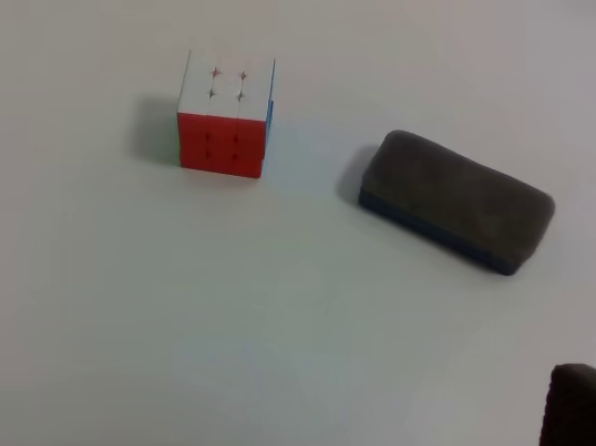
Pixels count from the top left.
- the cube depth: 0.41 m
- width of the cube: 0.06 m
